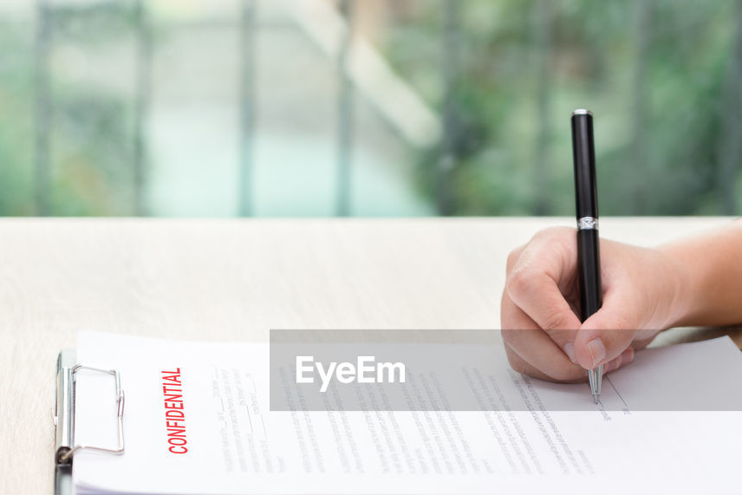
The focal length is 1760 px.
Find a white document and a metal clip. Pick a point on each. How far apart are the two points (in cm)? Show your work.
White document: at (439, 447), depth ≈ 65.9 cm
Metal clip: at (72, 408), depth ≈ 66.6 cm
Offset in the image plane ≈ 14.0 cm
Depth offset = 66.6 − 65.9 = 0.7 cm
Straight-line distance = √(offset in the image plane² + depth offset²) = √(14.0² + 0.7²) = 14.0 cm
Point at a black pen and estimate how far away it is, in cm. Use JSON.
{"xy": [587, 228], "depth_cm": 75.3}
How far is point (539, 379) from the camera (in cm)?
74.1
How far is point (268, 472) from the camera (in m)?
0.633
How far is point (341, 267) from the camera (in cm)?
90.6
